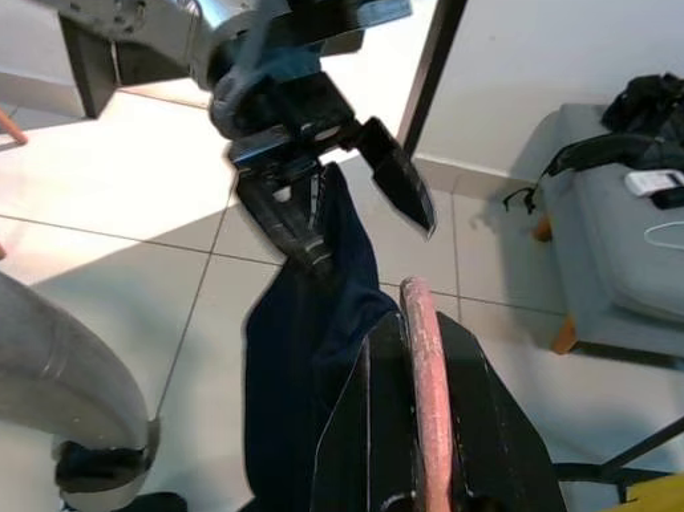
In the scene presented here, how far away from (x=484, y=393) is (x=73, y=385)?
41.1 centimetres

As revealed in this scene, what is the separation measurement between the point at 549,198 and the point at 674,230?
0.857ft

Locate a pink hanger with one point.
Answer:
(424, 384)

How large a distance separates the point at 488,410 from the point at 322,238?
0.19 metres

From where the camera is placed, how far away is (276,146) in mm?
274

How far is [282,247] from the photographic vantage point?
10.00 inches

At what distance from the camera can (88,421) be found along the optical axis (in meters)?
0.45

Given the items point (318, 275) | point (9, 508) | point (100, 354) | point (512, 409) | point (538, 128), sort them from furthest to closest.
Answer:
1. point (538, 128)
2. point (9, 508)
3. point (100, 354)
4. point (318, 275)
5. point (512, 409)

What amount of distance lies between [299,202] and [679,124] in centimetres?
95.2

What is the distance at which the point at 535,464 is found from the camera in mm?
67

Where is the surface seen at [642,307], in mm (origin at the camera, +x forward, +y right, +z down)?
(845, 486, 83)

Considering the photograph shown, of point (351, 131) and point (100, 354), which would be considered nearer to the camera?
point (351, 131)

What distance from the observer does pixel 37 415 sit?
0.41 m

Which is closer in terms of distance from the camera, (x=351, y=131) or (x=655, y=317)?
(x=351, y=131)

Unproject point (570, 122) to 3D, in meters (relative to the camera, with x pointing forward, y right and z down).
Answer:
(1.081, 0.469, -0.275)

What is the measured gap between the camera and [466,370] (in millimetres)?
78

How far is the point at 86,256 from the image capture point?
3.561 feet

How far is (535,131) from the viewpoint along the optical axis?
1.20m
